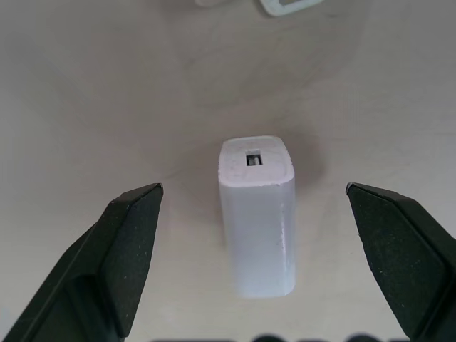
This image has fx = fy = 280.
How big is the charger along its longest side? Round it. 6 centimetres
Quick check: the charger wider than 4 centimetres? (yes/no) no
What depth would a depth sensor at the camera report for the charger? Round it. 9 centimetres
